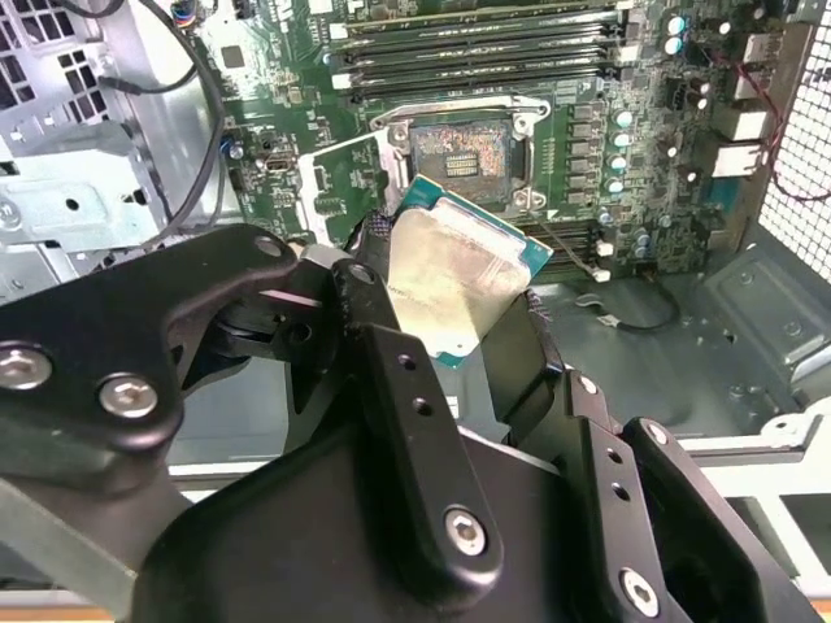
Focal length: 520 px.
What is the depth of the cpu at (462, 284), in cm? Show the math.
Actual size ≈ 3.9 cm
Opposite edges: (390, 241), (504, 310)
Size in pixels = √((504 − 390)² + (310 − 241)²) = 133 px
Distance from the camera = focal length × actual size / size in pixels = 520 × 3.9 / 133 = 15.2 cm
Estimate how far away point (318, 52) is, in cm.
27.6
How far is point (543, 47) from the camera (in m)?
0.272
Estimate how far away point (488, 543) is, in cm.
6.2
